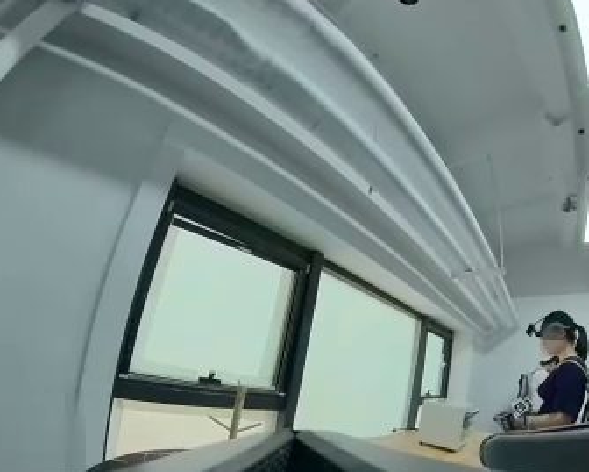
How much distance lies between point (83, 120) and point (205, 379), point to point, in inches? About 46 in apart.
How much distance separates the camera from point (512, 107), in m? Roughly 1.81 m.
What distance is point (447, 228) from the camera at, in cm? I'd say 159 cm.
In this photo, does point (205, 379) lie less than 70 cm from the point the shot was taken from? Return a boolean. False
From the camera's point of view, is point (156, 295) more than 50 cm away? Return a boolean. True
